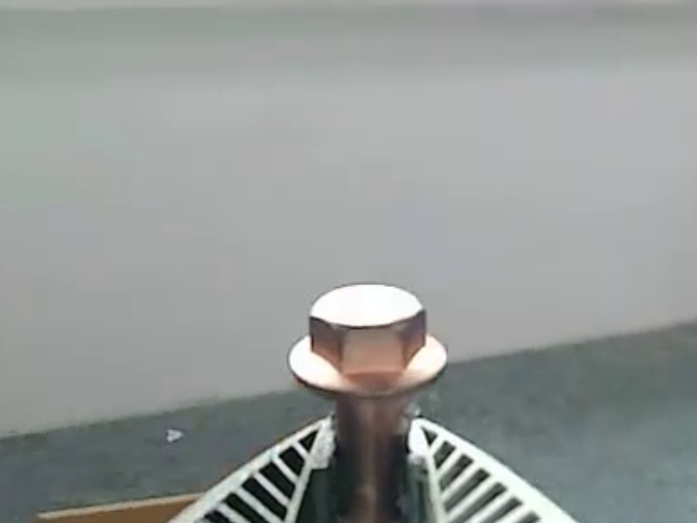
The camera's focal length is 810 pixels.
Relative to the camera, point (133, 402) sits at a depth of 50.4 centimetres.
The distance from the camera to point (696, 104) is 56.2 centimetres.
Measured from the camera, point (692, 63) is 55.0 centimetres away.
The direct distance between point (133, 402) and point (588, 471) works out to 27.9 centimetres.
